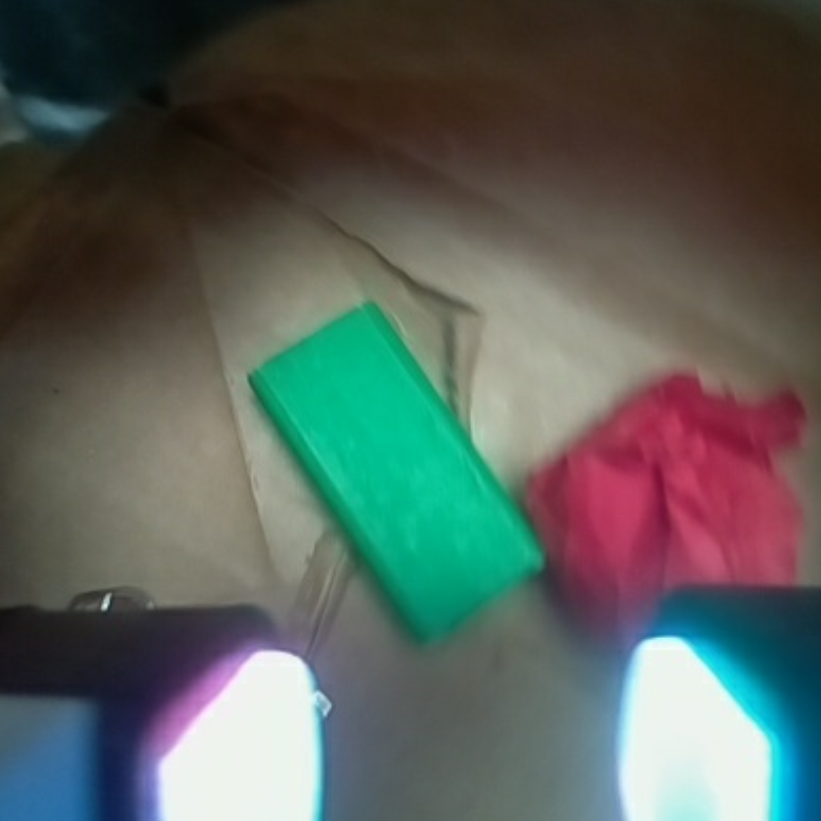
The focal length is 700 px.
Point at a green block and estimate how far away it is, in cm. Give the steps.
Location: (397, 467)
Edge pixels: (306, 336), (485, 605)
Apparent span = √((485 − 306)² + (605 − 336)²) = 323 px
Actual span ≈ 6.4 cm
Depth = focal length × actual span ÷ apparent span = 700 × 6.4 ÷ 323 = 13.9 cm
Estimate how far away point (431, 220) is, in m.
0.150
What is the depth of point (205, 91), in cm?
14.6
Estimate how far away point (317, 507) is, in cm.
14.3
